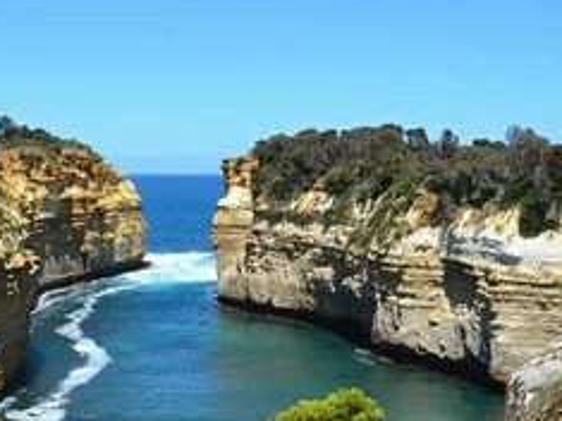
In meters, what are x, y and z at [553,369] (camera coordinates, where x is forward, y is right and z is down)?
(20.58, 5.32, 3.16)

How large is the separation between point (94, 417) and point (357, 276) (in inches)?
711

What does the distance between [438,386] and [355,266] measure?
10023mm

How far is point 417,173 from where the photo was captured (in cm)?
4467

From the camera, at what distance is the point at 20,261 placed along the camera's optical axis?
106 feet

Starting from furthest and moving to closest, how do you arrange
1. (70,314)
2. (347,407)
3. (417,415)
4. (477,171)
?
(70,314)
(477,171)
(417,415)
(347,407)

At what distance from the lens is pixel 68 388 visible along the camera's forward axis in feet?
108

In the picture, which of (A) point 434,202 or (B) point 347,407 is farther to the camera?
(A) point 434,202

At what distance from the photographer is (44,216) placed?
54.0m

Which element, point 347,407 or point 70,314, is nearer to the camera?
point 347,407

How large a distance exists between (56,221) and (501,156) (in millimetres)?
26017

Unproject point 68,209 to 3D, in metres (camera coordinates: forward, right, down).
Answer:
(57.67, -12.22, -0.11)

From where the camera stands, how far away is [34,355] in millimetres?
38178

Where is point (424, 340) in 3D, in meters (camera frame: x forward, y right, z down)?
(39.63, 5.46, 5.03)

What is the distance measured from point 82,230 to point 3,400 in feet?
101

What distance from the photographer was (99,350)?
132 ft

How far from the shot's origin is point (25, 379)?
33.8 meters

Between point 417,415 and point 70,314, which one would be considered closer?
point 417,415

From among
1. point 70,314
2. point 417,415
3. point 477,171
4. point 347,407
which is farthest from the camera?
point 70,314

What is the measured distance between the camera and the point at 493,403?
34.0 metres

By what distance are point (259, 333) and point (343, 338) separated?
3.78m

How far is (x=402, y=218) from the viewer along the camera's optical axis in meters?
42.1

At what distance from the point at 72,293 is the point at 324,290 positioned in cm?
1667
